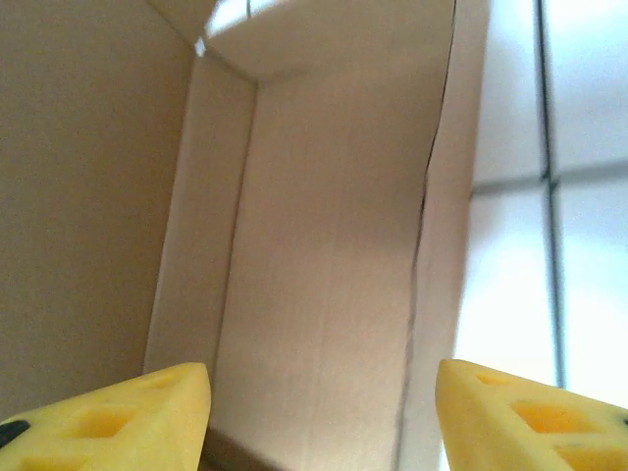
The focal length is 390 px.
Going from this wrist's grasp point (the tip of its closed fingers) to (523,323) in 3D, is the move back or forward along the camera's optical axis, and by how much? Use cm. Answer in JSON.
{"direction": "forward", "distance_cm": 6.1}

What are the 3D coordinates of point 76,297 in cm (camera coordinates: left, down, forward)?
(12.1, 3.0, 19.5)

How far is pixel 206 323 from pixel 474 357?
0.170 m

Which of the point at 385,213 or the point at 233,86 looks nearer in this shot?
the point at 385,213

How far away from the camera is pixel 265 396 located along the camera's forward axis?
235mm

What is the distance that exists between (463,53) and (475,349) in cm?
13.9

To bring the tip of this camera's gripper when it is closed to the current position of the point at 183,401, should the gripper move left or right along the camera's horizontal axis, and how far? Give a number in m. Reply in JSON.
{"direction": "left", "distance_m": 0.028}

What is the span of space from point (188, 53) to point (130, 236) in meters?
0.121

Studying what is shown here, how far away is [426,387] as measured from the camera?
0.175 m

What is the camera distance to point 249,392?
0.800ft

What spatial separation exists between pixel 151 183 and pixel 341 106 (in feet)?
0.398

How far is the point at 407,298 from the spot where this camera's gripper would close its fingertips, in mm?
104

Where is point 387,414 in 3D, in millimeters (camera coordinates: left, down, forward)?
(-35, 83, 184)

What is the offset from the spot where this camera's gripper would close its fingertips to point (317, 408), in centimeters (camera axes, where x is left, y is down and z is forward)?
(0.0, 5.7, 11.7)

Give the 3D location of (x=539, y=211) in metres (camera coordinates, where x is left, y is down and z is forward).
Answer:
(-0.092, -0.011, 0.156)

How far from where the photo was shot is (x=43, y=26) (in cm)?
18.2

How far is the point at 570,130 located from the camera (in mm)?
153

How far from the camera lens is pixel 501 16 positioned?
0.177 meters

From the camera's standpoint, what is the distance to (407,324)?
7.28 inches

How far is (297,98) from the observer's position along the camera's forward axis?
0.256 metres

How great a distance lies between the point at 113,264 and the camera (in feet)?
0.688

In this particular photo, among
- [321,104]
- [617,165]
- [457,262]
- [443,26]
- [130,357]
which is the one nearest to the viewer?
[617,165]

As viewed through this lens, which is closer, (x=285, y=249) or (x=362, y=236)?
(x=362, y=236)

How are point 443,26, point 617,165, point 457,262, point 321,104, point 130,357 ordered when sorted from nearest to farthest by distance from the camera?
point 617,165 < point 457,262 < point 443,26 < point 130,357 < point 321,104

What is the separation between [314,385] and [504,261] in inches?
4.68

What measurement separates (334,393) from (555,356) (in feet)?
0.351

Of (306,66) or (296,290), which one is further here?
(306,66)
